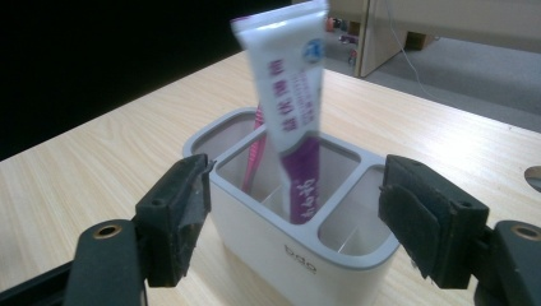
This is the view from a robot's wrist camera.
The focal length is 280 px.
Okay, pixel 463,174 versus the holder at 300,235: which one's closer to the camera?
The holder at 300,235.
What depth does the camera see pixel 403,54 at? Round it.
189 centimeters.
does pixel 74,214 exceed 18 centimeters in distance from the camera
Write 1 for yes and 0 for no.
1
